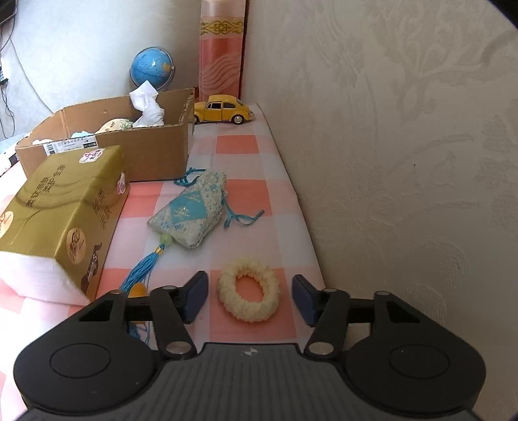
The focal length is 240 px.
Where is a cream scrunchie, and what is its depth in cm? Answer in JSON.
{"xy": [245, 310], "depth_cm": 14.2}
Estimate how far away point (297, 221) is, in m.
0.218
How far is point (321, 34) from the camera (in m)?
0.163
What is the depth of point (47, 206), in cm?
12.2
